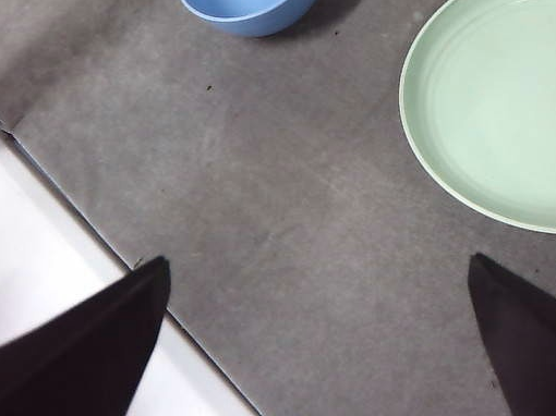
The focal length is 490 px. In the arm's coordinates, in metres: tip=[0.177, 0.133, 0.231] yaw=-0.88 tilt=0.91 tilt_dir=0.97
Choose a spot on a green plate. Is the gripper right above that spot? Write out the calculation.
Green plate: pixel (530, 81)
Spot straight below the gripper: (432, 356)
Error right in the picture ≈ 0.087 m
Error up in the picture ≈ 0.176 m
Picture right, in the arm's axes = (cos(yaw), sin(yaw)) = (cos(-0.88), sin(-0.88)) = (0.637, -0.771)
Picture up, in the arm's axes = (-sin(yaw), cos(yaw)) = (0.771, 0.637)
Move = error right × picture right + error up × picture up = 0.087 × (0.637, -0.771) + 0.176 × (0.771, 0.637) = (0.191, 0.045) m
Goal = tip + move = (0.177, 0.133) + (0.191, 0.045) = (0.368, 0.178) m
Distance to move = √(0.191² + 0.045²) = 0.196 m
Lined up (within 0.02 m)? 0.196 ≥ 0.02, so no
